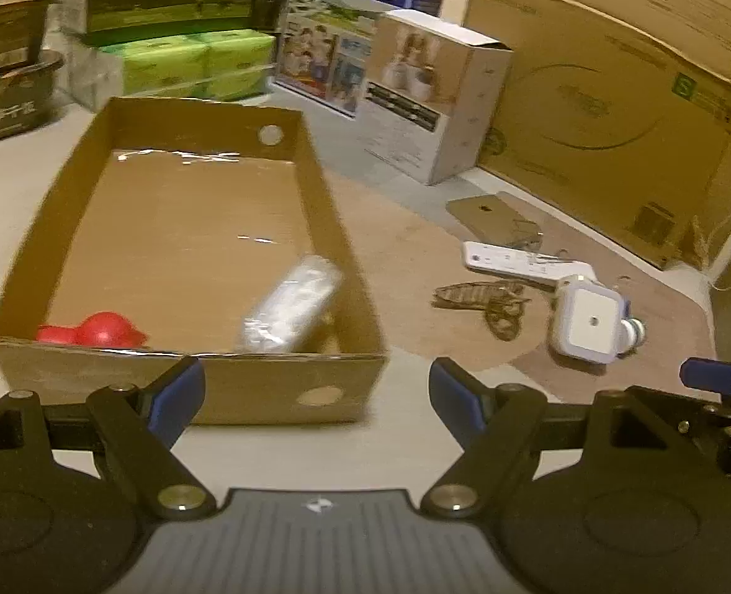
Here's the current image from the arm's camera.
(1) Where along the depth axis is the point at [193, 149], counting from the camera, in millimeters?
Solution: 464 mm
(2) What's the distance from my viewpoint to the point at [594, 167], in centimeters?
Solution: 55 cm
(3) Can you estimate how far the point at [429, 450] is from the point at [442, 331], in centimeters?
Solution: 11 cm
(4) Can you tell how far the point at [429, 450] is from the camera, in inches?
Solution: 11 in
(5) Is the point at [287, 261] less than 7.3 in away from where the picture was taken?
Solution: no
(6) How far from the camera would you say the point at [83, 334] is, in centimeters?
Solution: 22 cm
